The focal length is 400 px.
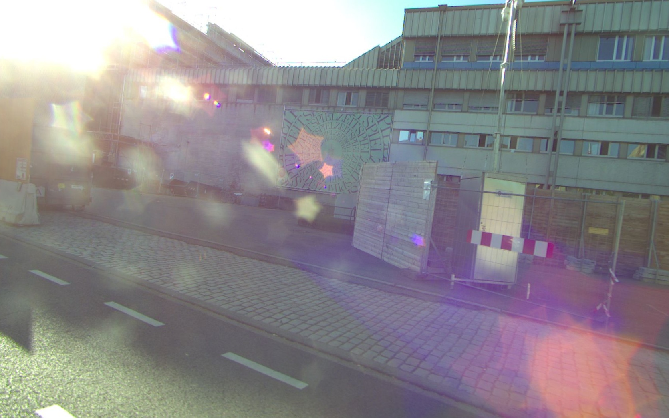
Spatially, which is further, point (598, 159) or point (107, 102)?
point (107, 102)

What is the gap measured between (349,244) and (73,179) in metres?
9.53

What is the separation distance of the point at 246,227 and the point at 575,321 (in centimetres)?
1069

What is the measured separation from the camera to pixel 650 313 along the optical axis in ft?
24.2

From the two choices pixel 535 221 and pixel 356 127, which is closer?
pixel 535 221

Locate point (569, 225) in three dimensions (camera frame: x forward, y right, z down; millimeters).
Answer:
(13142, 8035, 548)

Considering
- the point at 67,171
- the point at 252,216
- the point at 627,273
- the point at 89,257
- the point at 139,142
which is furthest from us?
the point at 139,142

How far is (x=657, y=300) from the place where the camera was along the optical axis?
8.61 meters

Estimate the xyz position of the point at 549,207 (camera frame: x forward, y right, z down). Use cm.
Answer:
(1334, 746, -5)

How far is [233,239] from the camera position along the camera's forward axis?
11.2 meters

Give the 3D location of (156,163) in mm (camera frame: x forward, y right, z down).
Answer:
(38761, -17019, -4126)

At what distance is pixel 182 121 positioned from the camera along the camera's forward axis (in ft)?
124

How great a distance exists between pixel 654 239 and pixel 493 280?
863 centimetres

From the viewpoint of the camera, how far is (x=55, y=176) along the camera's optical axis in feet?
43.5

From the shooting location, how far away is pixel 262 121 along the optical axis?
3420 centimetres

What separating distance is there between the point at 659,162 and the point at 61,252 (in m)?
29.4

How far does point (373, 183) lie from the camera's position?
11.2 m

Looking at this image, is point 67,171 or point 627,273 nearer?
point 627,273

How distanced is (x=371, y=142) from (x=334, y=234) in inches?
642

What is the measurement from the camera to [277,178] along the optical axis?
28816 millimetres

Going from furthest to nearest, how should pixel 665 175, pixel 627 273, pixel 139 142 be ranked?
1. pixel 139 142
2. pixel 665 175
3. pixel 627 273

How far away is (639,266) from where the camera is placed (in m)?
12.3

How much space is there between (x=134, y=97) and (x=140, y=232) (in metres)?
34.6
